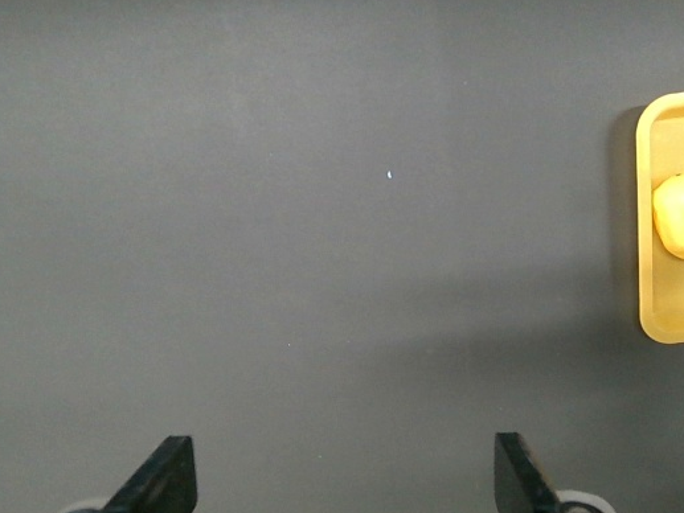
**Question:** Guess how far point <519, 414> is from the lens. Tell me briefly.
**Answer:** I'd estimate 23.1 inches.

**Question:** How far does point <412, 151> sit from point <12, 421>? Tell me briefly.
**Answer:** roughly 22.2 inches

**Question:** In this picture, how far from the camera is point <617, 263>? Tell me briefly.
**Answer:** I'd say 21.6 inches.

